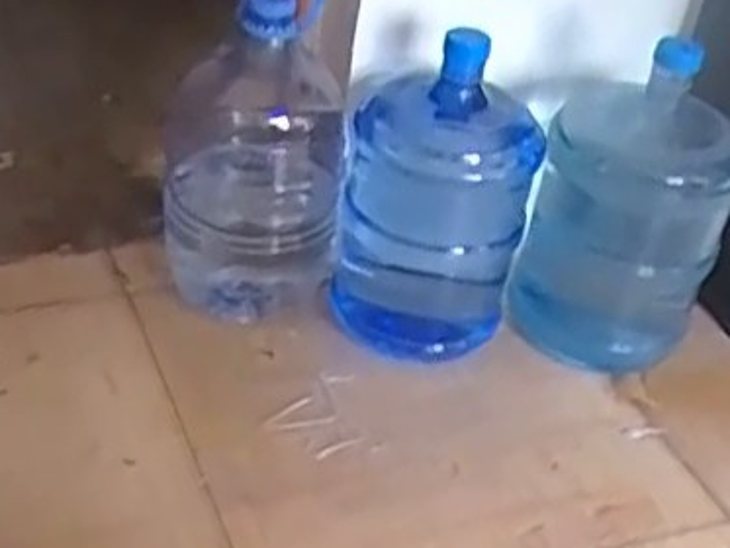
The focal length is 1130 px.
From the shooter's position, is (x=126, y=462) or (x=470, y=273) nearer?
(x=126, y=462)

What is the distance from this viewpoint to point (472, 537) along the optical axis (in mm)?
1295

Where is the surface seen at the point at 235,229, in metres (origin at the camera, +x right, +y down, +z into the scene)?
(-0.174, -0.059, 1.509)

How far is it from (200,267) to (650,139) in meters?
0.627

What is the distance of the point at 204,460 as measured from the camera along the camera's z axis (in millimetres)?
1323

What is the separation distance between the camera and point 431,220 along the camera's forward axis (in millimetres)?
1433

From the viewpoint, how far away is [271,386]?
1.444m

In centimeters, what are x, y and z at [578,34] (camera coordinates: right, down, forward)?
(31.0, -34.9, 166.6)

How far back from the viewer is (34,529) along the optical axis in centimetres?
119.1

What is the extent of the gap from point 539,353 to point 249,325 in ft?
1.302

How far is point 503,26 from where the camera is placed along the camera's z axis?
163.3cm

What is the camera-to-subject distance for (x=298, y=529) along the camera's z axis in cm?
127.8

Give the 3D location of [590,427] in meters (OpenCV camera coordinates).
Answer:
(0.291, 0.200, 1.482)

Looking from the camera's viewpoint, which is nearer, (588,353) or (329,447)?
(329,447)

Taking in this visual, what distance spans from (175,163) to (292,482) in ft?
1.591

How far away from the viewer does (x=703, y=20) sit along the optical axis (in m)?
1.635

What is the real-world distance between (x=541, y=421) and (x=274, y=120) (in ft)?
1.689

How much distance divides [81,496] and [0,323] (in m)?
0.297

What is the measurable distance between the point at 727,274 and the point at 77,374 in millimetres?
903

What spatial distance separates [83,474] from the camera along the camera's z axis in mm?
1270

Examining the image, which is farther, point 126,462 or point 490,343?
point 490,343
